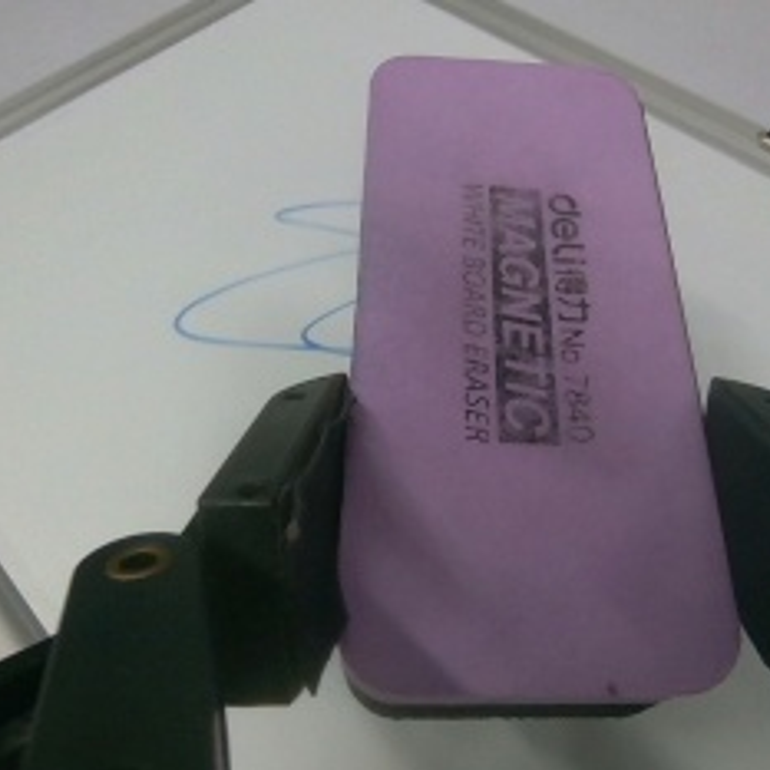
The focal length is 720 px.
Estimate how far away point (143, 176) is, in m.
0.242
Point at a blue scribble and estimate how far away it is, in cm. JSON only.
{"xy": [302, 216], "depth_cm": 22.8}
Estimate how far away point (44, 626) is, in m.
0.163
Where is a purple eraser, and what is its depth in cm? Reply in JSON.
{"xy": [537, 570], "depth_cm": 8.4}
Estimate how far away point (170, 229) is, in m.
0.228
